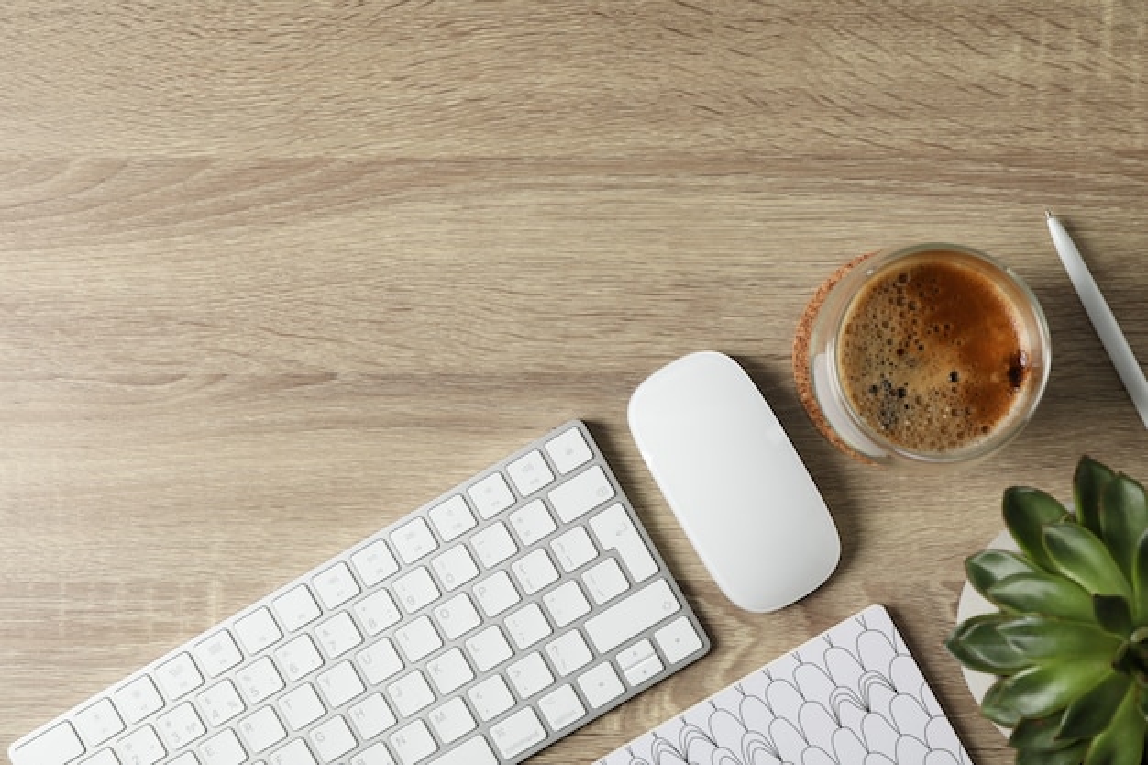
Could you tell me whether the white wireless mouse would fit into a gap 3cm wide? Answer yes or no.
No.
how long is the thing, the white wireless mouse
Use centimetres.
11.2cm.
